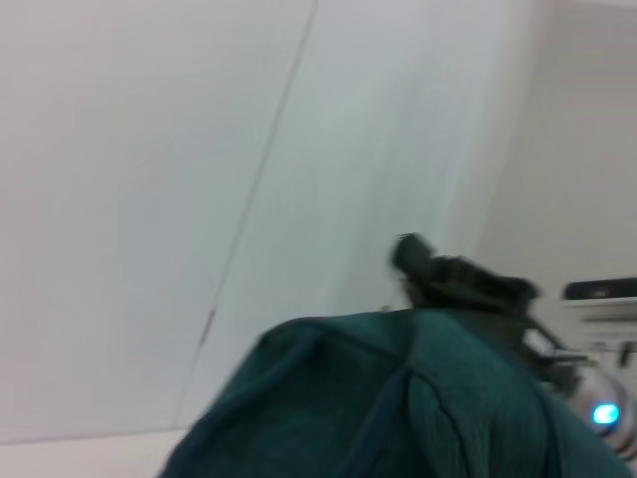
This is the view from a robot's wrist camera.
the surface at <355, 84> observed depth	33 in
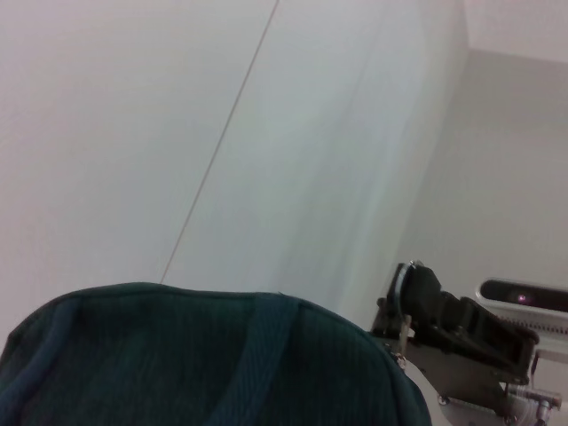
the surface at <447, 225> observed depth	61 in
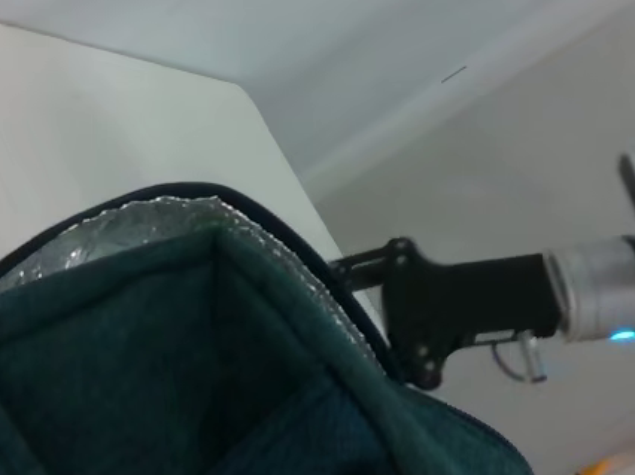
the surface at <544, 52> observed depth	58 in
